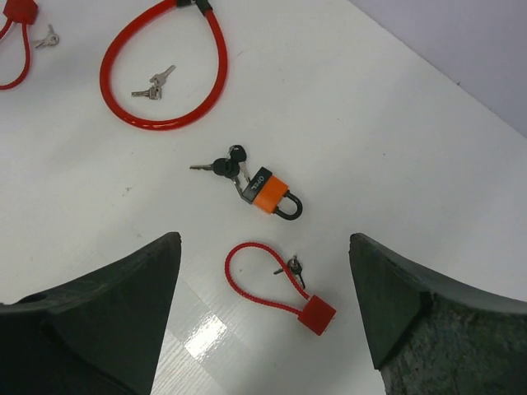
[INFO] the key seen at x=158, y=80 separation from fingertips: 373mm.
